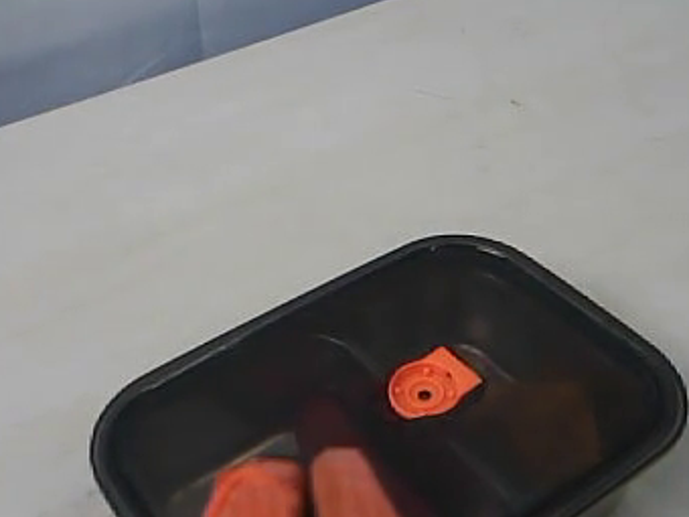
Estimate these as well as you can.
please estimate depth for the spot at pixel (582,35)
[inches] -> around 31.2 inches
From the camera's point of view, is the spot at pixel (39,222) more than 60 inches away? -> no
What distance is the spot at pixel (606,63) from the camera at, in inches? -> around 29.8 inches
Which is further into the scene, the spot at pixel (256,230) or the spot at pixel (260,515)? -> the spot at pixel (256,230)
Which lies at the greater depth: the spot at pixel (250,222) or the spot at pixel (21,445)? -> the spot at pixel (250,222)
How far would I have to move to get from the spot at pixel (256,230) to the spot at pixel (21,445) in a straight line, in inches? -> around 7.7 inches
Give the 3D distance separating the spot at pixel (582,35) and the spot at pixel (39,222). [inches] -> around 17.4 inches
